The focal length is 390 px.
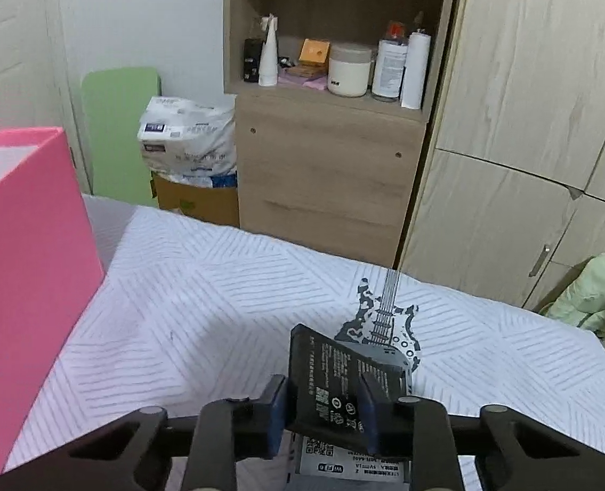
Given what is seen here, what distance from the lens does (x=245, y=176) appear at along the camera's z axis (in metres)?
1.043

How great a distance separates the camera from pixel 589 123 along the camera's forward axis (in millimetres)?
668

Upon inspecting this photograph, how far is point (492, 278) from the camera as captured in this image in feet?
3.225

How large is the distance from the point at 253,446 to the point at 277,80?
963 millimetres

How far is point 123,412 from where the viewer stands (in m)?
0.179

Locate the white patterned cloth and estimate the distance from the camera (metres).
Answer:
[220, 309], 0.240 metres

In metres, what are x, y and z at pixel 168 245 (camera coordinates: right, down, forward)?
(-0.097, -0.001, 0.282)

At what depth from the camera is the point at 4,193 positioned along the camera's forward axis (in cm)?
14.5

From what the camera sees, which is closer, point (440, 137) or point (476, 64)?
point (476, 64)

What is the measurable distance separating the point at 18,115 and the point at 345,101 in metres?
1.133

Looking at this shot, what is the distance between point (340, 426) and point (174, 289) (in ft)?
0.523

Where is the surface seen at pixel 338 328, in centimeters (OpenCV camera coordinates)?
(2.2, 4.9, 23.6)

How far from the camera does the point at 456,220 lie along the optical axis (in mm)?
916

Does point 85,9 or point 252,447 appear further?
point 85,9

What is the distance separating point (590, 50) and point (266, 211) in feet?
2.948

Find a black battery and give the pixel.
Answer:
[327, 384]

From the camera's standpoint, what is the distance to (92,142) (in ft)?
4.599

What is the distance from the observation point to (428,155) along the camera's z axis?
844 mm

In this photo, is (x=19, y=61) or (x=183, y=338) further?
(x=19, y=61)
